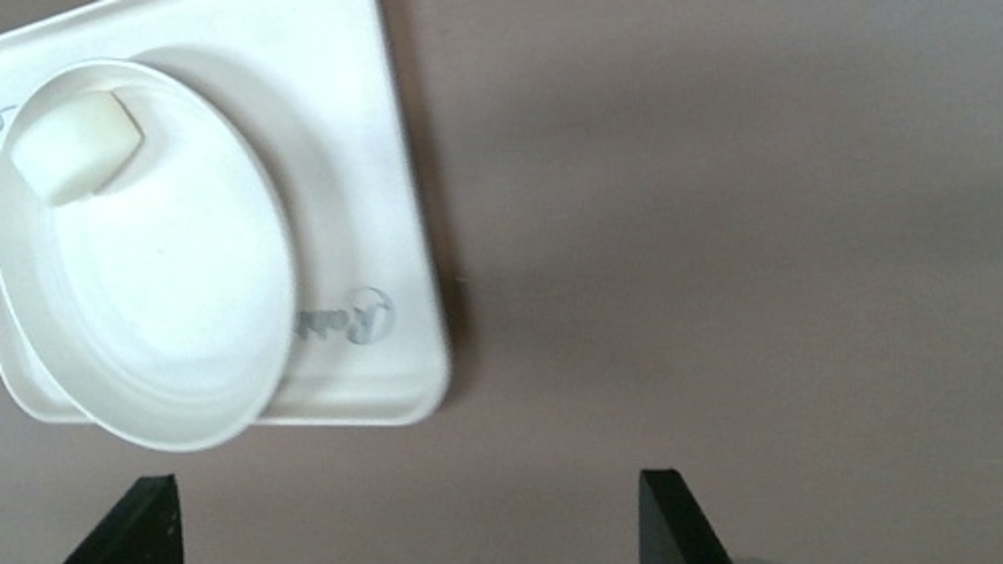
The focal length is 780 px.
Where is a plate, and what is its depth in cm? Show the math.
Location: (156, 313)
Edges: (81, 66), (207, 445)
Span in pixels = sqrt((207 - 81)^2 + (445 - 66)^2) = 399 px
Physical span: about 20.0 cm
Distance = focal length * physical span / span in pixels = 780 * 20.0 / 399 = 39.1 cm
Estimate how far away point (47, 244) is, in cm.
44.7
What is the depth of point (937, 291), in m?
0.268
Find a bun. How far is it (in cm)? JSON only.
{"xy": [75, 146], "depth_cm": 39.2}
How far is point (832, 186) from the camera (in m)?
0.275
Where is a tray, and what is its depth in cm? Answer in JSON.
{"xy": [355, 97], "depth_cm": 34.1}
